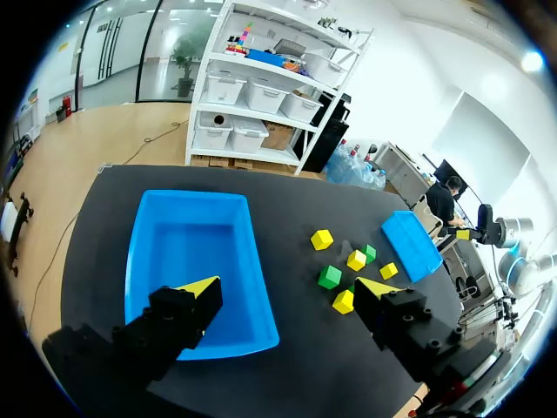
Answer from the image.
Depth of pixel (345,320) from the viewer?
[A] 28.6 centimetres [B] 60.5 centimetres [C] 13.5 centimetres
[A] 28.6 centimetres

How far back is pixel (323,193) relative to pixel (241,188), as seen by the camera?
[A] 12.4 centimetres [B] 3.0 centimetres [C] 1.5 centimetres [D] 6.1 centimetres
[A] 12.4 centimetres

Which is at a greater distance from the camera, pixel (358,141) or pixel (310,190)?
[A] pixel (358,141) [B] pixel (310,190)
[A] pixel (358,141)

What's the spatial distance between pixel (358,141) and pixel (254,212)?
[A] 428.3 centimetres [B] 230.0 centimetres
[B] 230.0 centimetres

